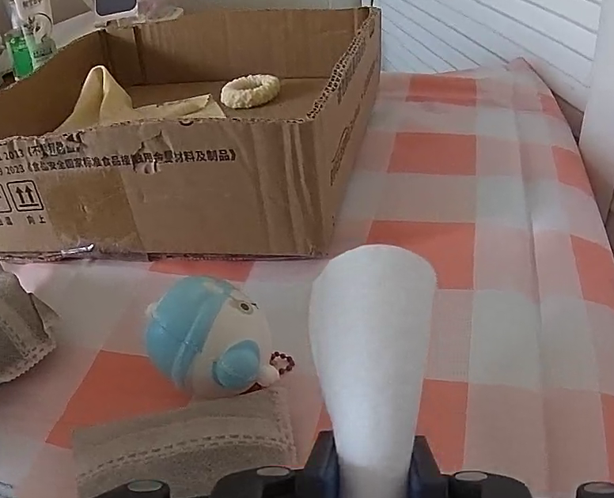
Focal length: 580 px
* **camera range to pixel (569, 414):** 20 centimeters
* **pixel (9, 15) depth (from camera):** 90 centimeters
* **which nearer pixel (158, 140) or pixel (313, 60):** Pixel (158, 140)
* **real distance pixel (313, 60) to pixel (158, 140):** 25 centimeters
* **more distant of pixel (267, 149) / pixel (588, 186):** Pixel (588, 186)
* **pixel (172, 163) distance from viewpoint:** 27 centimeters
